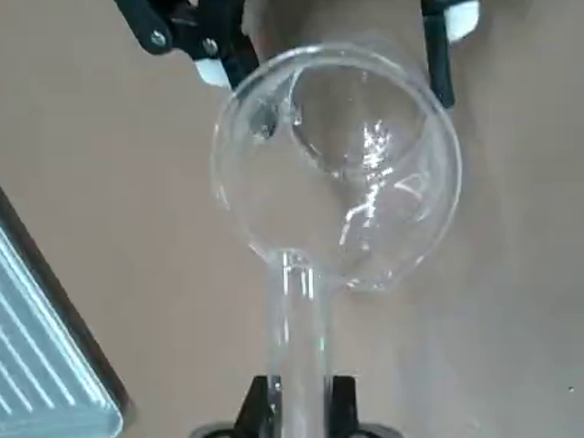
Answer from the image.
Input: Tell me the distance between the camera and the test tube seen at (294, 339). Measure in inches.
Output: Around 5.7 inches
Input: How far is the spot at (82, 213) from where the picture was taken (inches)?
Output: Around 11.6 inches
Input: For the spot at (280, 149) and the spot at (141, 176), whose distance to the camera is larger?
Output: The spot at (141, 176)
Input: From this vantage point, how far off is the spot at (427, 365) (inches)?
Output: Around 11.5 inches
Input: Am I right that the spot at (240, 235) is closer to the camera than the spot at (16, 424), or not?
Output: Yes
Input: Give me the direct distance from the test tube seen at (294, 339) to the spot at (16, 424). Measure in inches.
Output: Around 13.5 inches
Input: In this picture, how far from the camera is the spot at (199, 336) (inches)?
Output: Around 12.5 inches
